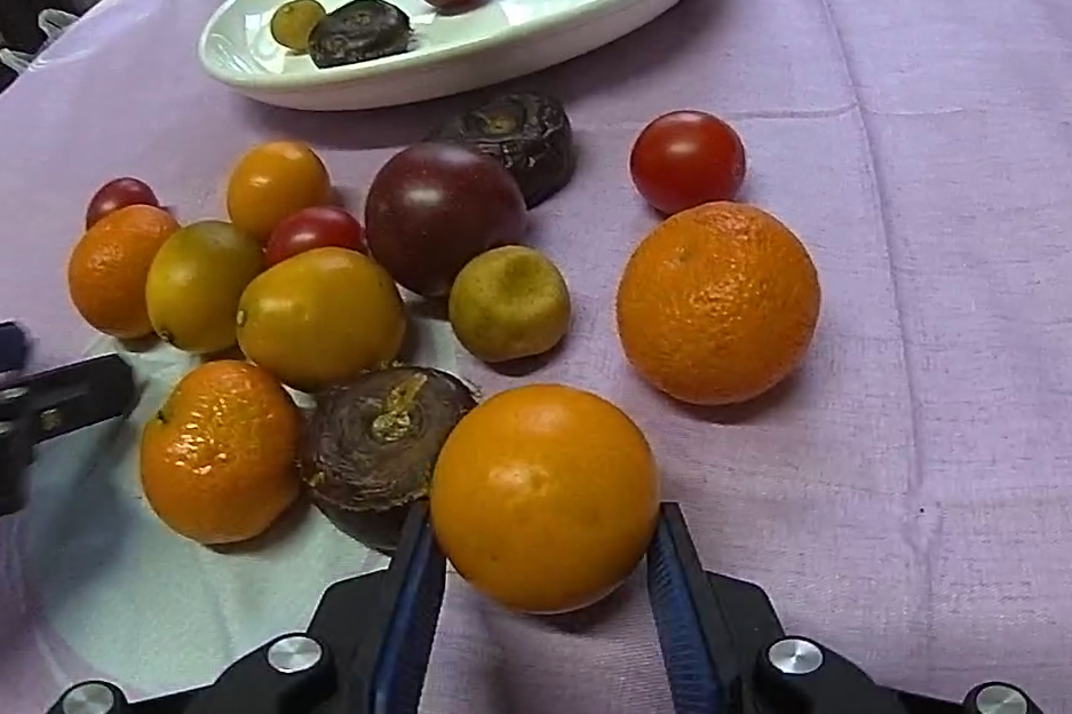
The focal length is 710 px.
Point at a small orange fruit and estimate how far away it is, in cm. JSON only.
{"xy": [544, 496], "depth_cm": 10.0}
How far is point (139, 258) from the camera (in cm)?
19.4
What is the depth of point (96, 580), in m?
0.15
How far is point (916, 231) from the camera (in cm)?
16.9
